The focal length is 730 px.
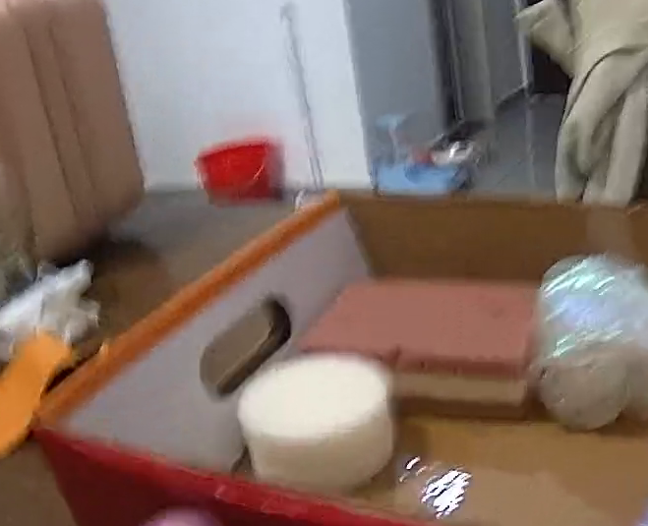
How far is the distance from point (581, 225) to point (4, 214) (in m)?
0.399

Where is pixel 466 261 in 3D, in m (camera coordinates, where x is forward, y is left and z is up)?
(0.374, -0.073, 0.002)

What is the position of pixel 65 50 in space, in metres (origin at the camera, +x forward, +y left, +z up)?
(0.537, 0.200, 0.174)

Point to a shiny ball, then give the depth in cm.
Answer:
(611, 341), 26.3 cm

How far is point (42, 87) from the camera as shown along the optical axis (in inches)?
20.53

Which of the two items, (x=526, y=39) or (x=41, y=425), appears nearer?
(x=41, y=425)

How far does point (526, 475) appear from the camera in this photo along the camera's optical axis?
0.866 ft

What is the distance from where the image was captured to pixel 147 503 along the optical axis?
0.205m

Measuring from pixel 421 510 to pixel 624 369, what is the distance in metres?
0.096

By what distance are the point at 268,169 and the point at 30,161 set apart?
8.077 ft

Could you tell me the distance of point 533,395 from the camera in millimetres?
293

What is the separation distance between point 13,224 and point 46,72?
12.0 cm

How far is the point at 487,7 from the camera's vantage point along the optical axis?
3990mm

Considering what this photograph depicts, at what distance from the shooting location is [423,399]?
1.001ft

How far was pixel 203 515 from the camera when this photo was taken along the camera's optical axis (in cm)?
19.2

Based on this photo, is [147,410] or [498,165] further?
[498,165]

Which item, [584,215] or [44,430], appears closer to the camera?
[44,430]

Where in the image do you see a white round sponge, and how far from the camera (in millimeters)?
(316, 420), 268 millimeters

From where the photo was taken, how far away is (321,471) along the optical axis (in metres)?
0.264
